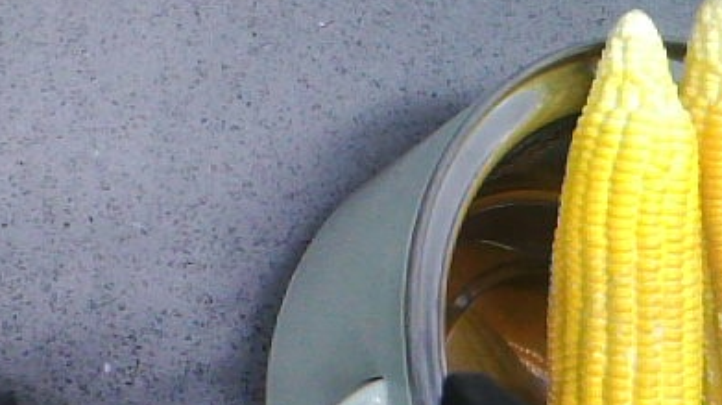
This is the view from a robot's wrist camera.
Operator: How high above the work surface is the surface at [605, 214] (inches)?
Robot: 5.2 inches
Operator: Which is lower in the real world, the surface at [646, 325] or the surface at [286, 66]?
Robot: The surface at [286, 66]
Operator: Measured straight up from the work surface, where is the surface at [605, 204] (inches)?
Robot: 5.2 inches
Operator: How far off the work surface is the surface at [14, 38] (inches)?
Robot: 0.0 inches
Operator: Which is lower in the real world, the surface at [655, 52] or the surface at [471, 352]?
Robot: The surface at [471, 352]
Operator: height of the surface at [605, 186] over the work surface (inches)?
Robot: 5.3 inches
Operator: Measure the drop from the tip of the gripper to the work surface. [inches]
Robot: 9.3 inches
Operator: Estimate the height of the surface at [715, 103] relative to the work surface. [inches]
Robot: 6.1 inches
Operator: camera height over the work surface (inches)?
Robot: 13.9 inches
